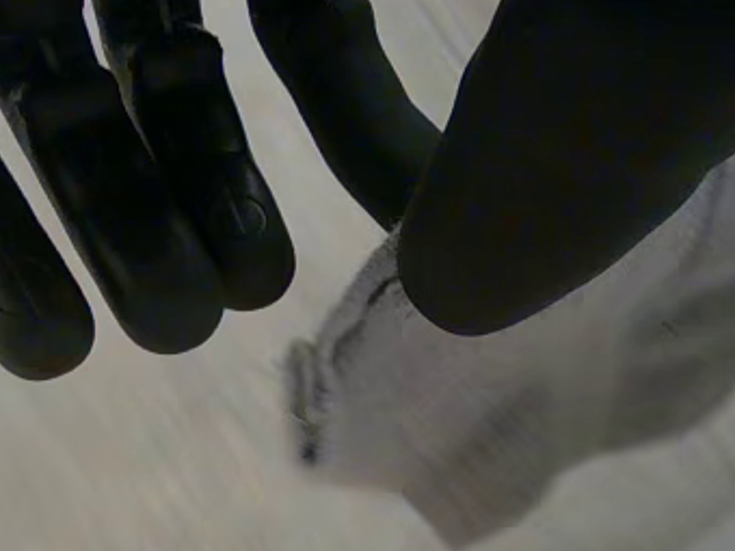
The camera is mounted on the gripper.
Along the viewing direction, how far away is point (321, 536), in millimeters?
518 millimeters.
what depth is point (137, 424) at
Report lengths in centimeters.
50.8 centimeters.
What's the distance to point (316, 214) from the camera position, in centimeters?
55.0 centimeters.
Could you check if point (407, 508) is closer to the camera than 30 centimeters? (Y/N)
N.
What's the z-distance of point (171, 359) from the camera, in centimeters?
51.8 centimeters.
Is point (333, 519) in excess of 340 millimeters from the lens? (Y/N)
Y.
